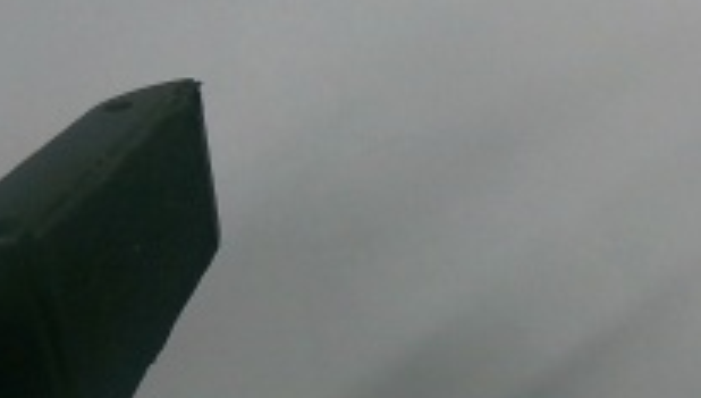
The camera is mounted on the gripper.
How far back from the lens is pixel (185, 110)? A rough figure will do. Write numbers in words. ninety-six millimetres
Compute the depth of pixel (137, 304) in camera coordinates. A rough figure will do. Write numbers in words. eighty-six millimetres
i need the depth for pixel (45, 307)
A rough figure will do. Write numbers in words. seventy-two millimetres
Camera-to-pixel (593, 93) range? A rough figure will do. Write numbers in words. one hundred fifty-nine millimetres
